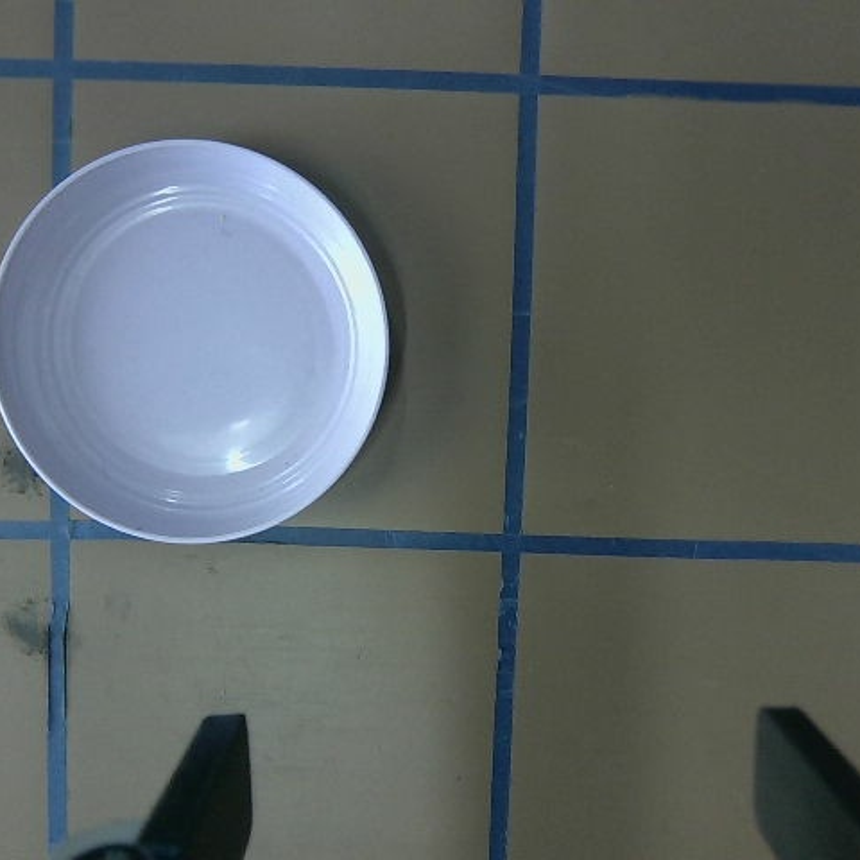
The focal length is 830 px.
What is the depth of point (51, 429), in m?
0.421
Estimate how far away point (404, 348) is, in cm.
43.6
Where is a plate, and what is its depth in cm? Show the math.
Location: (189, 318)
Opposite edges: (188, 140), (188, 541)
Span in the image = 541 - 140 = 401 px
Real span ≈ 19.8 cm
Distance = focal length · real span / span in the image = 830 · 19.8 / 401 = 41.0 cm
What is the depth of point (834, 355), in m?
0.436
